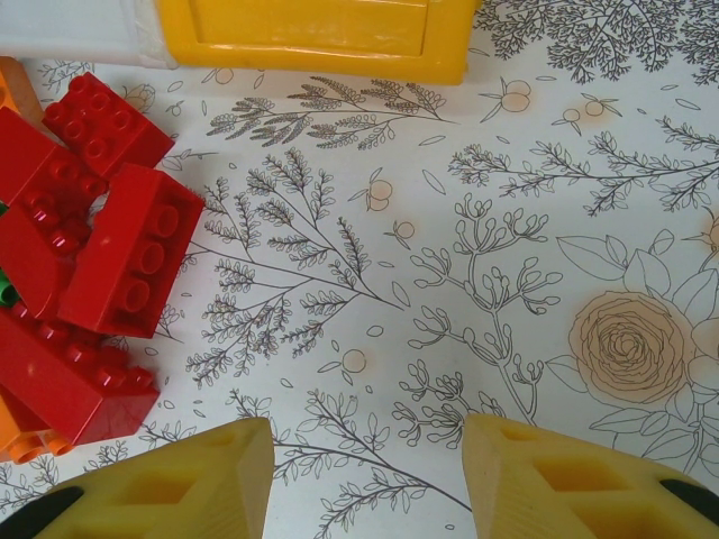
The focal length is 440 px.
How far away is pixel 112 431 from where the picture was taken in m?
0.161

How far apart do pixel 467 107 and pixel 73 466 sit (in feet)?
0.723

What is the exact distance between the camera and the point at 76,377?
15.1cm

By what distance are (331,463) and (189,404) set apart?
2.45 inches

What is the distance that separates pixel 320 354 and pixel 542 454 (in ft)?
0.356

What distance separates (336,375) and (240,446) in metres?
0.092

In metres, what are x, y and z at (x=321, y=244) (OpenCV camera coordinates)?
(-0.017, -0.010, 0.180)

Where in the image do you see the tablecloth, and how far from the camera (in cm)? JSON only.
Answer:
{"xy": [506, 225], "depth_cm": 16.9}

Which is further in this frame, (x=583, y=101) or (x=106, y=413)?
(x=583, y=101)

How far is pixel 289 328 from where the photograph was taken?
0.573 ft

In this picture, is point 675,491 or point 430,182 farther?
point 430,182

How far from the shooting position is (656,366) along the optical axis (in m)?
0.148

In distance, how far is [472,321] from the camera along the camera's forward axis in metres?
0.163

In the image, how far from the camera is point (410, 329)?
166mm

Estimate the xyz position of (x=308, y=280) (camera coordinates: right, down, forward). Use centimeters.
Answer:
(-2.2, 0.4, 17.8)

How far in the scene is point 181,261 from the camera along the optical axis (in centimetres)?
19.0

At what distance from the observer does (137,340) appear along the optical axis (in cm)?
18.5

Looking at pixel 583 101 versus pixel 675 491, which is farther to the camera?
pixel 583 101
